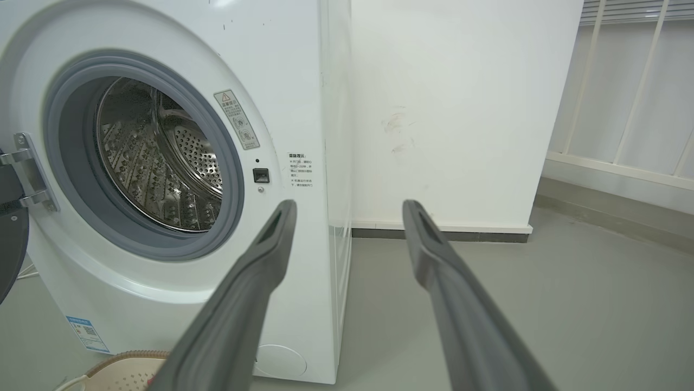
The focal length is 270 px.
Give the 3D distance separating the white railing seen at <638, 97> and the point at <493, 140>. around 85.7 cm
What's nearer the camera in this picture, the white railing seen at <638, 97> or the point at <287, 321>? the point at <287, 321>
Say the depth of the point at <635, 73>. around 110.8 cm
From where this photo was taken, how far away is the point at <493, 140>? around 92.6 cm
